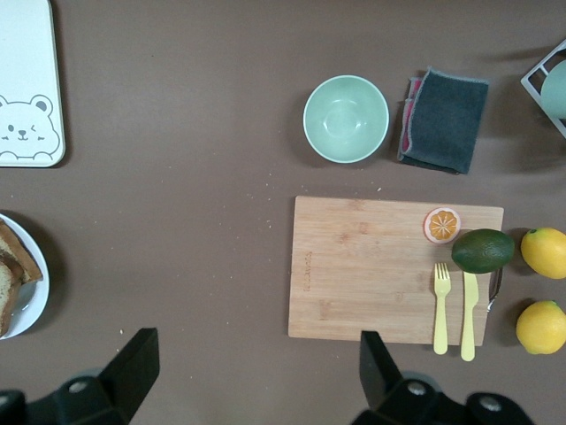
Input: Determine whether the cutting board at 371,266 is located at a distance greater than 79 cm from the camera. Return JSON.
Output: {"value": false}
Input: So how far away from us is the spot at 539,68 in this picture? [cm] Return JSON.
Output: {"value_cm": 50.6}
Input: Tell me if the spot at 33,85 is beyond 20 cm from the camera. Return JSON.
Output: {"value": true}
